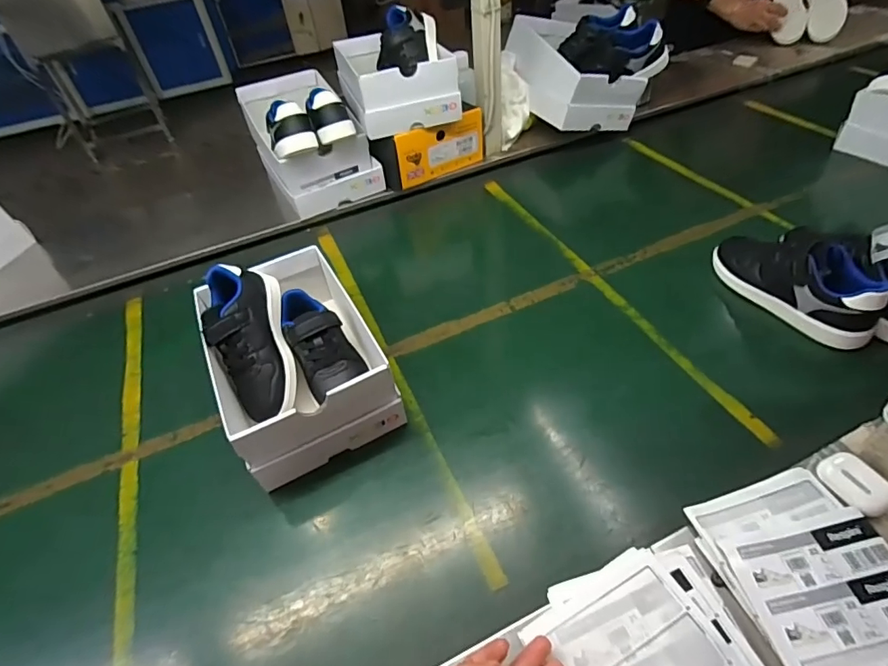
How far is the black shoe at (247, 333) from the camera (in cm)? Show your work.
Edge pixels: (230, 264), (261, 423)
Real size across the view: about 20.2 cm
Apparent size = sqrt((261 - 230)^2 + (423 - 264)^2) = 162 px
Focal length: about 480 px
Distance = focal length * real size / apparent size = 480 * 20.2 / 162 = 59.9 cm
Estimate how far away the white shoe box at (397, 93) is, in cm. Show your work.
Edge pixels: (339, 82), (459, 82)
Real size across the view: about 23.8 cm
Apparent size = 459 - 339 = 120 px
Distance = focal length * real size / apparent size = 480 * 23.8 / 120 = 95.2 cm
